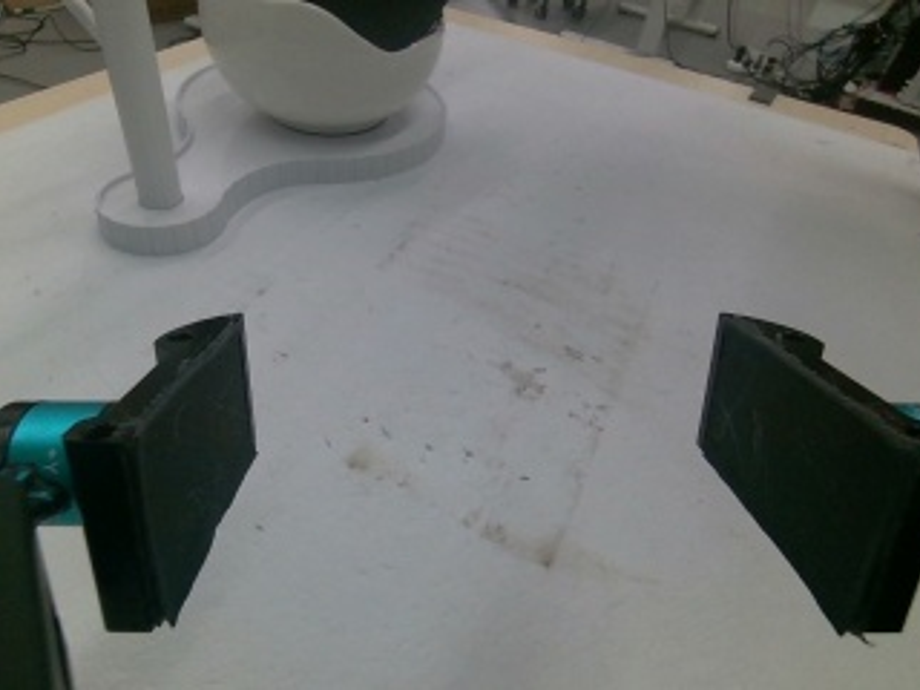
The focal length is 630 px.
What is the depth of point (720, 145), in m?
0.451
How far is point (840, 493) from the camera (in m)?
0.076
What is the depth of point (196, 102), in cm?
38.5
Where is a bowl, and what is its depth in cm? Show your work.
Pixel: (317, 73)
Endpoints: (211, 49), (420, 88)
Size in pixels = sqrt((420 - 211)**2 + (88 - 49)**2) = 213 px
True size ~ 11.3 cm
Distance = focal length * true size / size in pixels = 630 * 11.3 / 213 = 33.4 cm
